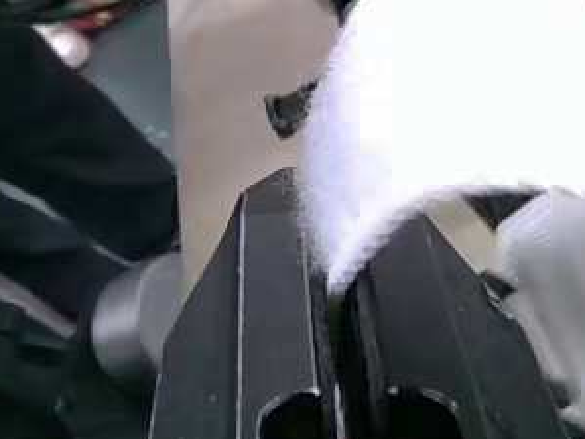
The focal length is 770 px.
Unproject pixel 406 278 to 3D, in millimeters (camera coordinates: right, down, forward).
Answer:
(10, 5, 72)

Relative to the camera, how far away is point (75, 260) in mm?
911

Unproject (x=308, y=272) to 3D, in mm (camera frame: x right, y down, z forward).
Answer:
(1, 5, 73)

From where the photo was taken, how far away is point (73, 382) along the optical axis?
1.394 feet

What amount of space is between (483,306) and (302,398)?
19mm

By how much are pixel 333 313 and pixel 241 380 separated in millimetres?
12

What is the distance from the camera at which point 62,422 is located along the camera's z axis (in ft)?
1.288

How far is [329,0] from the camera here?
0.741ft

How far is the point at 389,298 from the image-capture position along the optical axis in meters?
0.070

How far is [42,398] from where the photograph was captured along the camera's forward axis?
40.8cm

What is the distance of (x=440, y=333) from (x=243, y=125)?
0.250m

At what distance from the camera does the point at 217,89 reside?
1.072 feet

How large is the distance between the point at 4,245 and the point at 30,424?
1.666 feet

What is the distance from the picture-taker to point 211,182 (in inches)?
12.11

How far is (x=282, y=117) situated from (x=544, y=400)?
7.83 inches

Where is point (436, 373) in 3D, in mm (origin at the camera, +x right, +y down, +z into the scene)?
(12, 12, 65)

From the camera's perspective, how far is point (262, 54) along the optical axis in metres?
0.320
